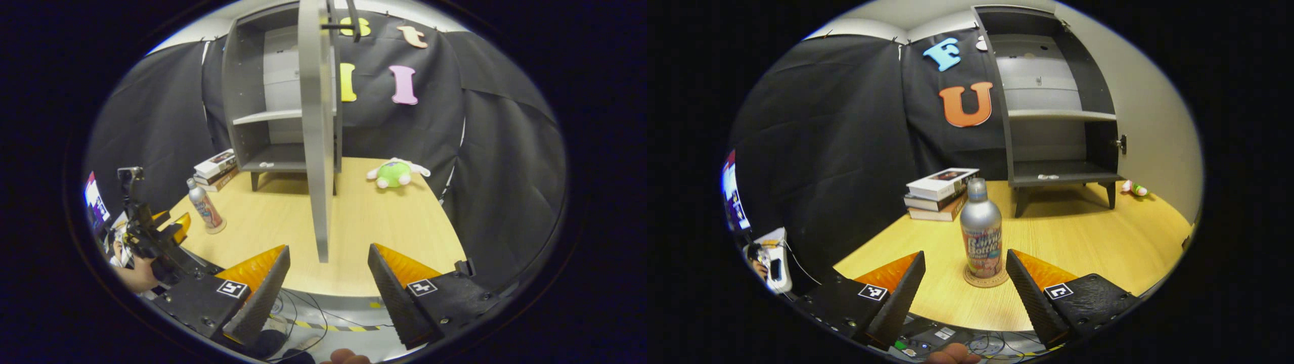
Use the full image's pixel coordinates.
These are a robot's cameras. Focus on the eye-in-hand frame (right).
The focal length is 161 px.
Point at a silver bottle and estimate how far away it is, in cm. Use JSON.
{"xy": [980, 232], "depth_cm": 21.3}
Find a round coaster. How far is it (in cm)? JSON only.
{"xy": [987, 282], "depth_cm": 24.3}
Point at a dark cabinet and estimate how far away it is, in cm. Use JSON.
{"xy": [1056, 101], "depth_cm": 52.9}
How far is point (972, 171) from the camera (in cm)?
60.0
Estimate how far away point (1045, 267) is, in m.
0.103
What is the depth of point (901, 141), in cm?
83.9
